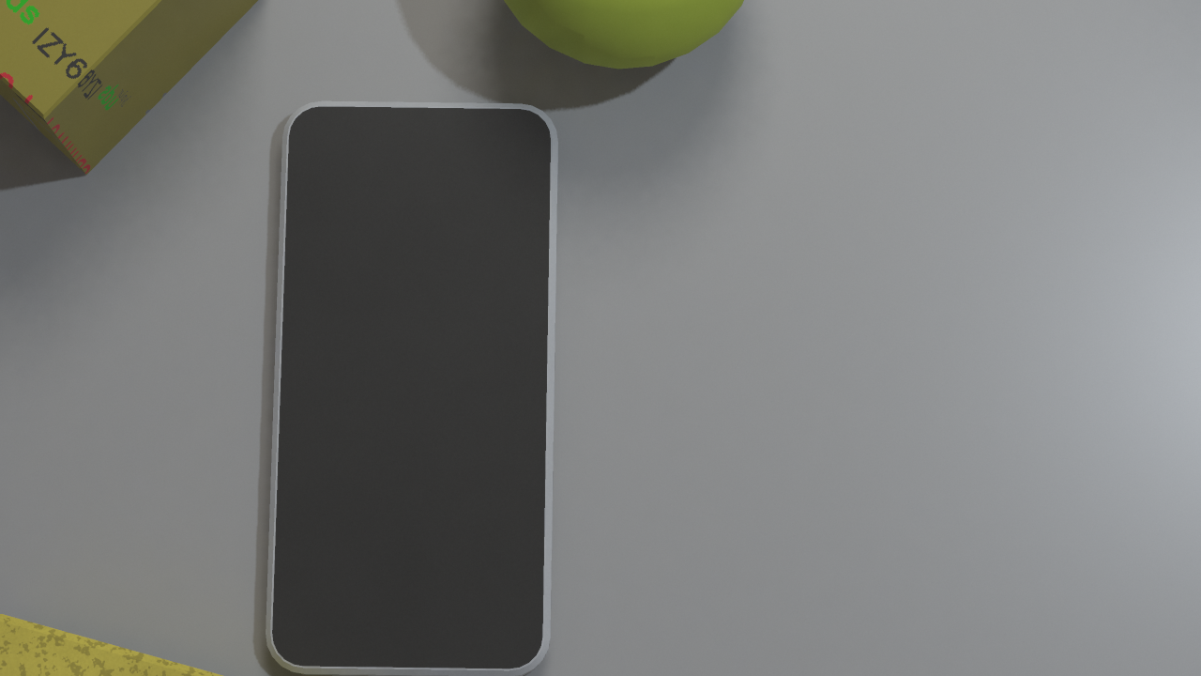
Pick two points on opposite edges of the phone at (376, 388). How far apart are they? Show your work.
Physical size ≈ 7.7 cm
Opposite edges: (274, 387), (553, 391)
Size in pixels = √((553 − 274)² + (391 − 387)²) = 279 px
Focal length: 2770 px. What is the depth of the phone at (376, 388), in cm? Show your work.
Distance from the camera = focal length × physical size / size in pixels = 2770 × 7.7 / 279 = 76.4 cm
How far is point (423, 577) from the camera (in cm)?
75.7
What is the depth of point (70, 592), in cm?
76.4
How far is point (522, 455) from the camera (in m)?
0.763
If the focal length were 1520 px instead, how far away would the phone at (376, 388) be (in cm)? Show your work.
Distance from the camera = focal length × physical size / size in pixels = 1520 × 7.7 / 279 = 41.9 cm
